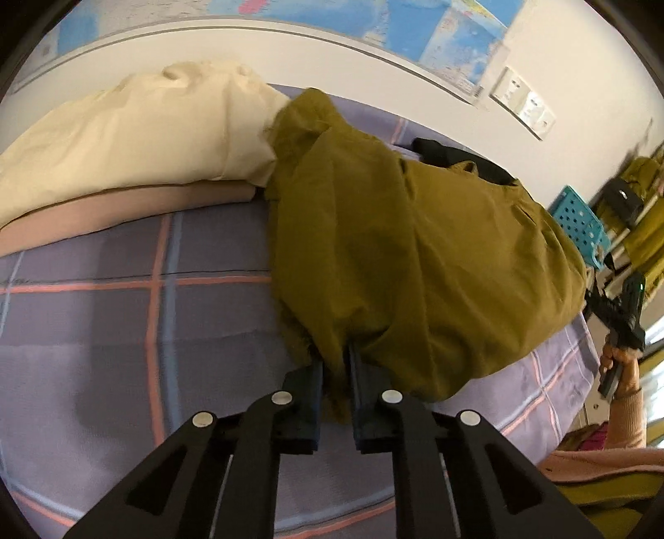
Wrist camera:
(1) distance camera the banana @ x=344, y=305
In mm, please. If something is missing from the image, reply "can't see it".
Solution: can't see it
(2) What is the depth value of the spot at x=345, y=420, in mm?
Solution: 119
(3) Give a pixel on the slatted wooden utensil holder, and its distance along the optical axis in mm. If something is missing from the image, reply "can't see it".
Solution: can't see it
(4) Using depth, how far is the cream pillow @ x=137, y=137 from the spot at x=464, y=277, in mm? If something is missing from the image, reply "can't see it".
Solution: 253
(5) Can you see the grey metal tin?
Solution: No
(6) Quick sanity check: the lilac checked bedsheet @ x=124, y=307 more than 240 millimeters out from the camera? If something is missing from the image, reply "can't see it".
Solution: No
